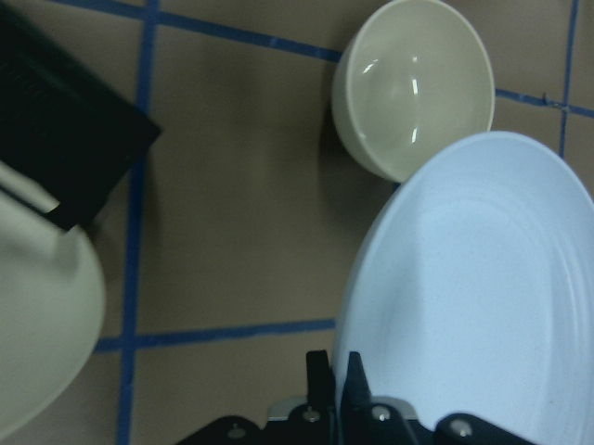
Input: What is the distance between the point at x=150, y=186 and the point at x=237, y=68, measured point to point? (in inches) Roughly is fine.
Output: 5 inches
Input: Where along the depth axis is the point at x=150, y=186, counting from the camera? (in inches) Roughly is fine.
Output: 13 inches
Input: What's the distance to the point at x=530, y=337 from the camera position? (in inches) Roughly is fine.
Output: 9 inches
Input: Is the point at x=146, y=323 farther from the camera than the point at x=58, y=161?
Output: yep
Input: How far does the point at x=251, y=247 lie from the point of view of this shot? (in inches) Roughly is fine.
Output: 14 inches
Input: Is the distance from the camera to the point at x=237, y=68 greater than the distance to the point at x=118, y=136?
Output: yep
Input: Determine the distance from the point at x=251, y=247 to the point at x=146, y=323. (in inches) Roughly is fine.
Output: 4 inches
